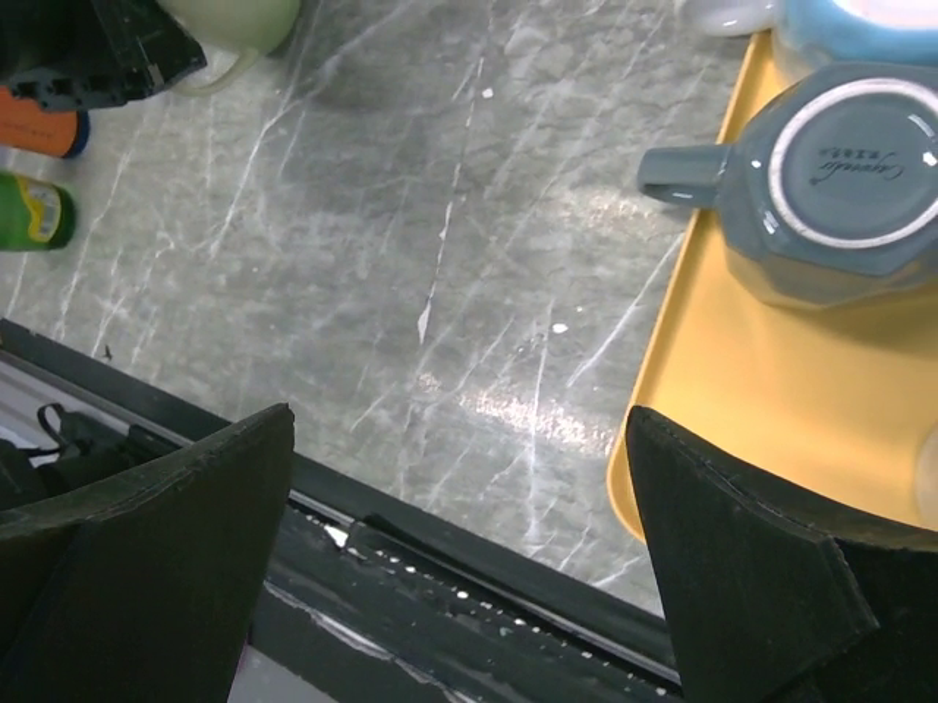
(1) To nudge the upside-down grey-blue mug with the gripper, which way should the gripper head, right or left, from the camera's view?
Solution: Right
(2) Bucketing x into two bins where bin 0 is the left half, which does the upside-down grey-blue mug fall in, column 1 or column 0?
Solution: Column 1
